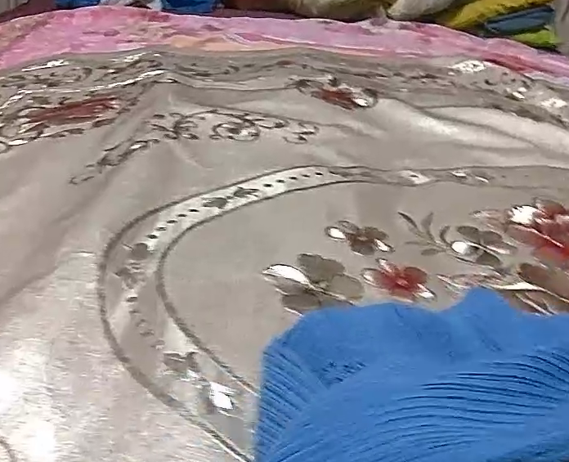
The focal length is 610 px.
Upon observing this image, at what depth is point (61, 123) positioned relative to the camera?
1.765 ft

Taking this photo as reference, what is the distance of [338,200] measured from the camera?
0.408m

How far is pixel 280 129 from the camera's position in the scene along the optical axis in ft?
1.677

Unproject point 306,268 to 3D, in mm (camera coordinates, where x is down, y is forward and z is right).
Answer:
(20, 327, 12)

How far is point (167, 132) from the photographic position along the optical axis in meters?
0.471

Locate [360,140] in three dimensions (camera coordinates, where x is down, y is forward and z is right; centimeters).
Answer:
(-7.8, 51.5, 6.4)

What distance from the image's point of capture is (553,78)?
84.2cm

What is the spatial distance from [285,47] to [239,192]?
0.467m

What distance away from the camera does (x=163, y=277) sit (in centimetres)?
30.4

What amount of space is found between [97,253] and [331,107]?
32.6 cm

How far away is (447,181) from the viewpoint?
46.3 centimetres

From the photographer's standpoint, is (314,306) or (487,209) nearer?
(314,306)

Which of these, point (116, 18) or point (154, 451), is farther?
point (116, 18)

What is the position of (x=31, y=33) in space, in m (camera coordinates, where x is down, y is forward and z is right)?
(-0.367, 0.981, -0.443)

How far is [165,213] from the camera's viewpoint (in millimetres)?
363

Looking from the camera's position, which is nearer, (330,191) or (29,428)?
(29,428)

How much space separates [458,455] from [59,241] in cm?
26.0

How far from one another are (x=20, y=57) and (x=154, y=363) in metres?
0.737

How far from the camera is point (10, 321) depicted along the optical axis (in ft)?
0.868

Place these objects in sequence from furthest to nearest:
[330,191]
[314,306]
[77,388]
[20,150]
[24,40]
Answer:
[24,40], [20,150], [330,191], [314,306], [77,388]

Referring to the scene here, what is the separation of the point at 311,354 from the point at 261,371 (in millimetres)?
29

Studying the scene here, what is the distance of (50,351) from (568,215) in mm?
373

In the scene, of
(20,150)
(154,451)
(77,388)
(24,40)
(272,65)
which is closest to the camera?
(154,451)
